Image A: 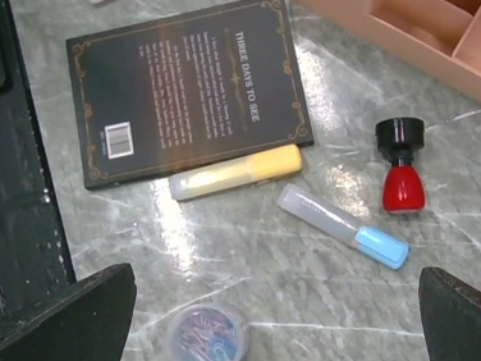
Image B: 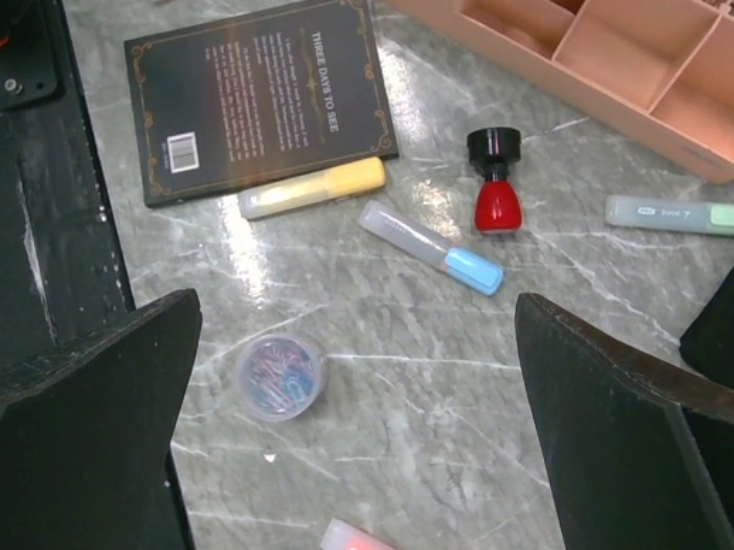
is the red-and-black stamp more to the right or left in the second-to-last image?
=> right
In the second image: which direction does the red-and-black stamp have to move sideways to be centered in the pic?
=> left
